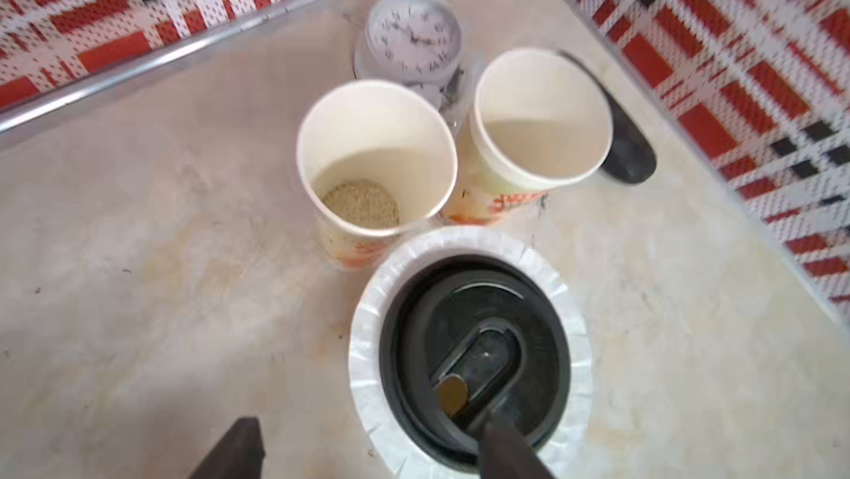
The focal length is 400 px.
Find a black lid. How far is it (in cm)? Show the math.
Location: (473, 354)
Edges: (385, 391), (562, 328)
Size in the image = √((562 − 385)² + (391 − 328)²) = 188 px
Physical size ≈ 8.7 cm
Depth = focal length × physical size / size in the image = 400 × 8.7 / 188 = 18.5 cm
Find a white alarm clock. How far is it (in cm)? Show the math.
Location: (410, 42)
Edges: (365, 26), (459, 58)
Size in the image = √((459 − 365)² + (58 − 26)²) = 99 px
Physical size ≈ 10.0 cm
Depth = focal length × physical size / size in the image = 400 × 10.0 / 99 = 40.4 cm
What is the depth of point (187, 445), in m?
0.31
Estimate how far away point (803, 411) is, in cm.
38.7
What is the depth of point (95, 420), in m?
0.31
